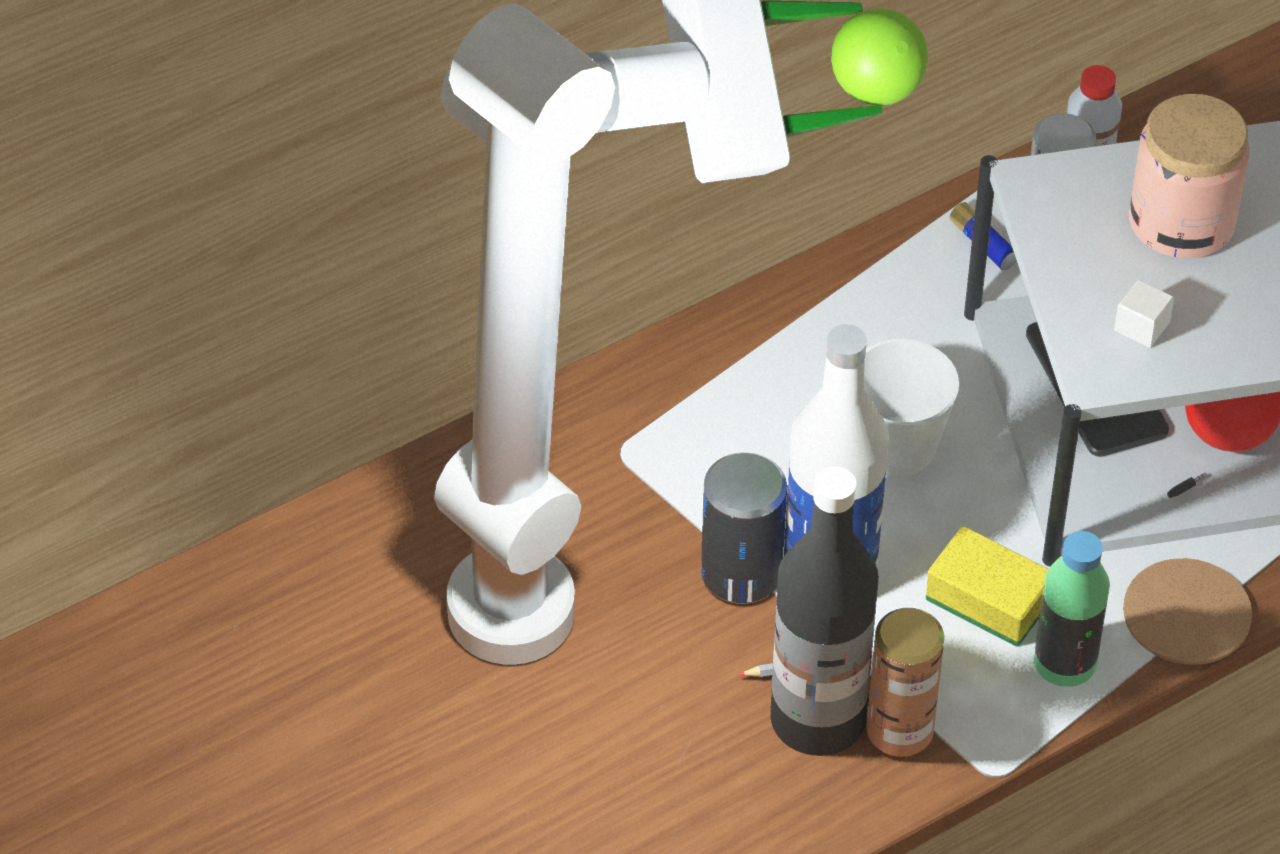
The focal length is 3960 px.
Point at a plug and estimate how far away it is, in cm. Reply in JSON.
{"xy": [1184, 486], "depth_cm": 324.9}
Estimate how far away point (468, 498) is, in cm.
305.1
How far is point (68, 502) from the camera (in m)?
4.212
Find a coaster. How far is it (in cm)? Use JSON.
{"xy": [1187, 611], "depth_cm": 319.3}
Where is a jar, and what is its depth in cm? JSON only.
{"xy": [1189, 176], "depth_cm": 309.9}
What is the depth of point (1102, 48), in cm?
463.9
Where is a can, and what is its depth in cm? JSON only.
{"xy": [905, 681], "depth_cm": 302.3}
